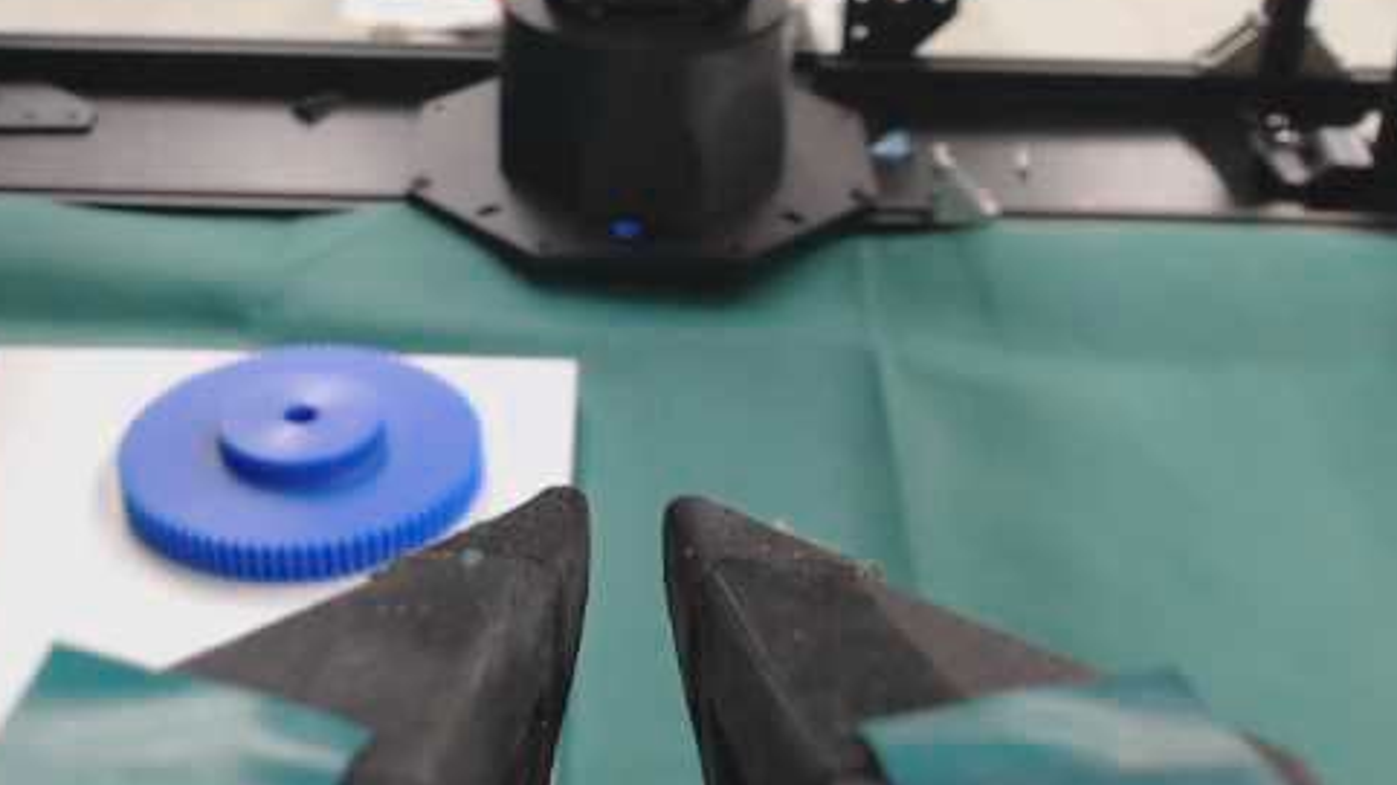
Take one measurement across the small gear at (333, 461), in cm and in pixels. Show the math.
Physical span ~ 11.3 cm
Edges: (120, 479), (478, 449)
Span in pixels = sqrt((478 - 120)**2 + (479 - 449)**2) = 359 px
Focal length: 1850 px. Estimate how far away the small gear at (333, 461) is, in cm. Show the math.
Depth = focal length * physical span / span in pixels = 1850 * 11.3 / 359 = 58.2 cm
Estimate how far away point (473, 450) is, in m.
0.590
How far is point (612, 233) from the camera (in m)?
0.707
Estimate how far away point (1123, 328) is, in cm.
67.4
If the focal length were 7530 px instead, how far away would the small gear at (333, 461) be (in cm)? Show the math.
Depth = focal length * physical span / span in pixels = 7530 * 11.3 / 359 = 237.0 cm
